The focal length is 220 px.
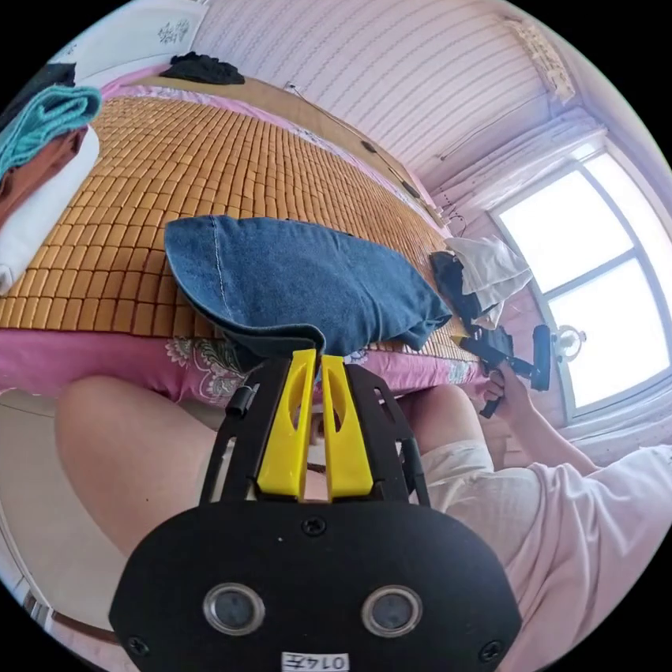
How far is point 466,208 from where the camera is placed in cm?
206.0

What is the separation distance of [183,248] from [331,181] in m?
0.640

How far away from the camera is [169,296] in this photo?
0.788ft

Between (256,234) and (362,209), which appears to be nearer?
(256,234)

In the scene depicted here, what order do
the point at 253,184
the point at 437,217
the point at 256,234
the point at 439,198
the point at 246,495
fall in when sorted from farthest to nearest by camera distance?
the point at 439,198
the point at 437,217
the point at 253,184
the point at 256,234
the point at 246,495

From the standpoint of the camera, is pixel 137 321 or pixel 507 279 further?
pixel 507 279

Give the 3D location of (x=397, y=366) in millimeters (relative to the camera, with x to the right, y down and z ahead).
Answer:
(143, 70, 499)

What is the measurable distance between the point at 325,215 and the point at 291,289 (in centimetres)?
36.1

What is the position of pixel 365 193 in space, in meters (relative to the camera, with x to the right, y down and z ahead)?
(0.123, -0.580, 0.801)

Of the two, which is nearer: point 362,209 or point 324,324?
point 324,324

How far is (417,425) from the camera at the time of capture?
541mm

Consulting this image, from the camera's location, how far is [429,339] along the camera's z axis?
624 mm

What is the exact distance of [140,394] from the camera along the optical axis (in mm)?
193

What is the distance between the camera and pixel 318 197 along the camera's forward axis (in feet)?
1.860

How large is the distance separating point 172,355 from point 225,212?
27.6 centimetres

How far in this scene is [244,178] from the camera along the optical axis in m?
0.410

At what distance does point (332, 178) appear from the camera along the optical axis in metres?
0.684

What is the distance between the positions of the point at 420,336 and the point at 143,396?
21.42 inches

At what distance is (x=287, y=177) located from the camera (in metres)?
0.510

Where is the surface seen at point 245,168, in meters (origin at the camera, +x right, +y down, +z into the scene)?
(-0.212, -0.410, 0.423)

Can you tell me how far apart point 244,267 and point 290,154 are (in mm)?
600

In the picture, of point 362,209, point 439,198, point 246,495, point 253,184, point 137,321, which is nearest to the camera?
point 246,495
